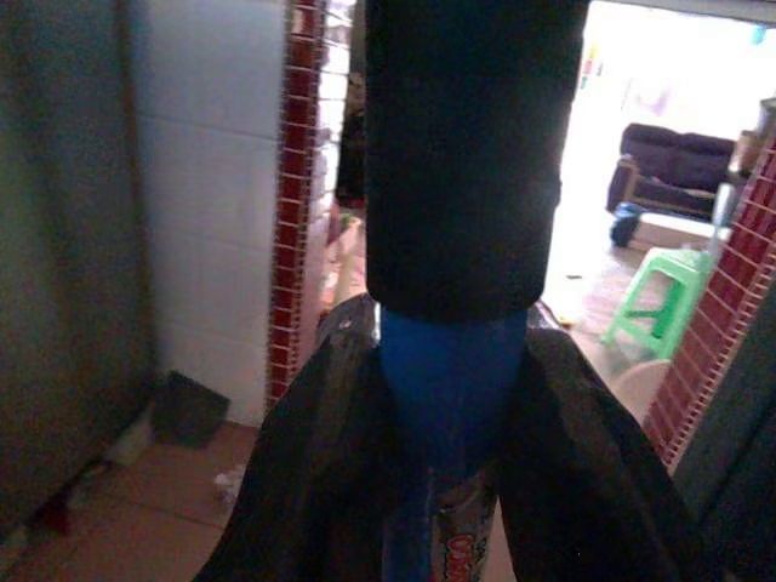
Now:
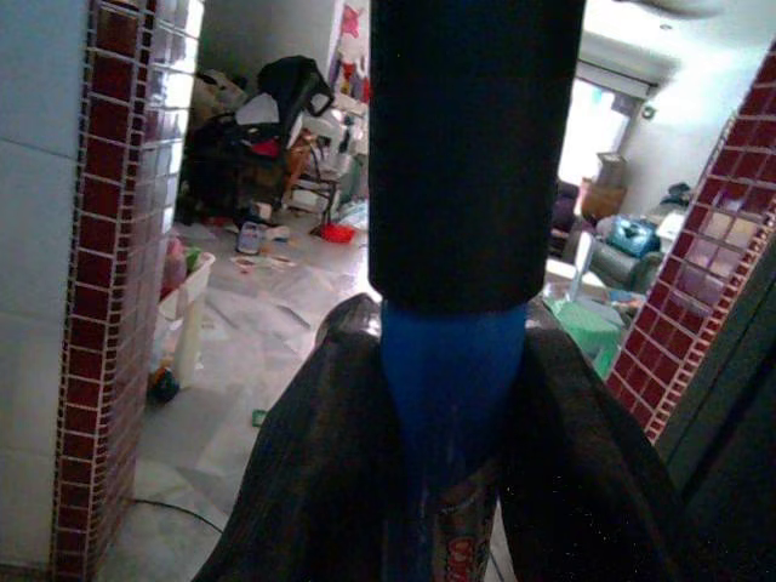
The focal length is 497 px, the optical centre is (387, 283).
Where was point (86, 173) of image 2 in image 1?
[284, 148]
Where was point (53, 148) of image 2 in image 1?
[266, 133]
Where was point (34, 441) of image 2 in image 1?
[255, 335]
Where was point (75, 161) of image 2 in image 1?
[278, 140]
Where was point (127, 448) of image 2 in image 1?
[309, 350]
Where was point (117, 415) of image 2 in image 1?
[303, 319]
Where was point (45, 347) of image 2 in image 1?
[261, 268]
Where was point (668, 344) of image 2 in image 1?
[751, 256]
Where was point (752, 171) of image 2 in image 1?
out of view
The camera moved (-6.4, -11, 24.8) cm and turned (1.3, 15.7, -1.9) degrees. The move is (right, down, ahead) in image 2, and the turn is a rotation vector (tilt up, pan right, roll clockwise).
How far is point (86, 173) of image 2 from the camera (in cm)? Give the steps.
In image 1: (284, 148)
Lens distortion: small
With the camera's turn undone = (284, 148) rotated by (-1.3, -15.7, 1.9) degrees = (136, 141)
Parallax in x = 136 − 86 = 50 px
Pixels from centre = 136 − 387 = -251 px
Depth = (focal length × move right − pixels from centre × move ahead) / parallax = (497 × (-6.4) − (-251) × 24.8) / 50 = (-3180.8 − (-6224.8)) / 50 = 3044 / 50 = 60.9 cm
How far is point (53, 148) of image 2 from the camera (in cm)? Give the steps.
In image 1: (266, 133)
Lens distortion: small
With the camera's turn undone = (266, 133) rotated by (-1.3, -15.7, 1.9) degrees = (114, 122)
Parallax in x = 114 − 53 = 61 px
Pixels from centre = 114 − 387 = -273 px
Depth = (focal length × move right − pixels from centre × move ahead) / parallax = (497 × (-6.4) − (-273) × 24.8) / 61 = (-3180.8 − (-6770.4)) / 61 = 3589.6 / 61 = 58.8 cm
